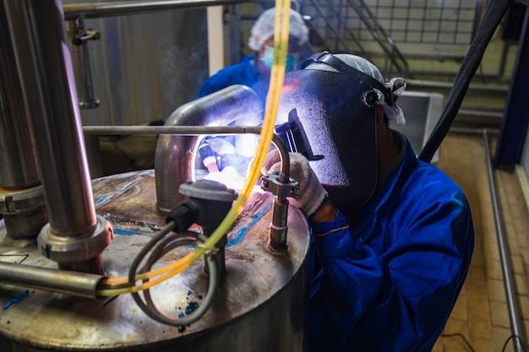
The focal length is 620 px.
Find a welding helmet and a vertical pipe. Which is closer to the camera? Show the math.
Welding helmet: pixel (339, 123), depth: about 136.0 cm
Vertical pipe: pixel (81, 64), depth: about 209.9 cm
Compare the depths: 136.0 < 209.9
Answer: welding helmet
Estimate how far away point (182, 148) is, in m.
1.11
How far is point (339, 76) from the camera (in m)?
1.35
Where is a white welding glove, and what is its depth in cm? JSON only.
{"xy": [302, 177], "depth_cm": 118.2}
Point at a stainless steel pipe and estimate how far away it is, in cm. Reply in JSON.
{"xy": [185, 146], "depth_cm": 111.0}
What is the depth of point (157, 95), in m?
2.83
